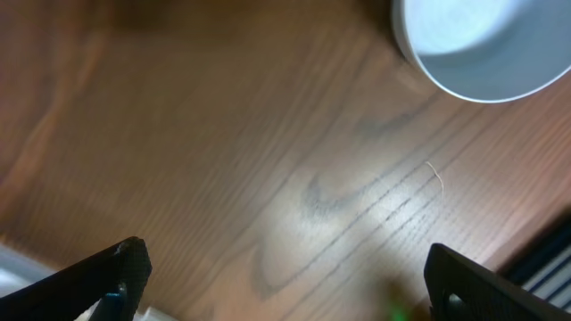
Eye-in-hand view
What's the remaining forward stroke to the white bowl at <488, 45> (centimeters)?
14.7 centimeters
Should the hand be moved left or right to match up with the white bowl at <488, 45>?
Right
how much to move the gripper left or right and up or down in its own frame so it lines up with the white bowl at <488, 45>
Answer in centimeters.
Right 14.5 centimeters / up 6.0 centimeters
